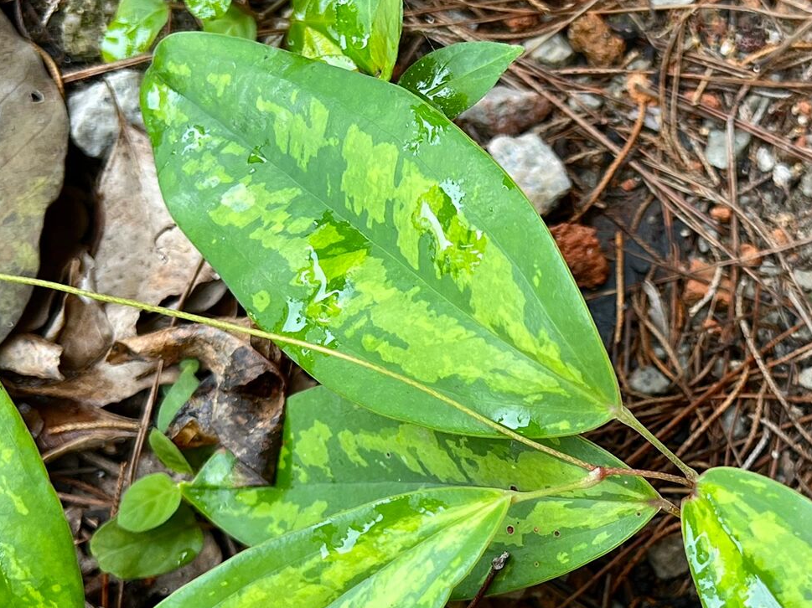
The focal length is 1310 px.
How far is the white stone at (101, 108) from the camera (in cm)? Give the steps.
Opposite edges: (104, 75), (104, 158)
Real span: about 1.9 cm
Span in pixels = 158 - 75 = 83 px
Depth = focal length * real span / span in pixels = 1310 * 1.9 / 83 = 30.0 cm
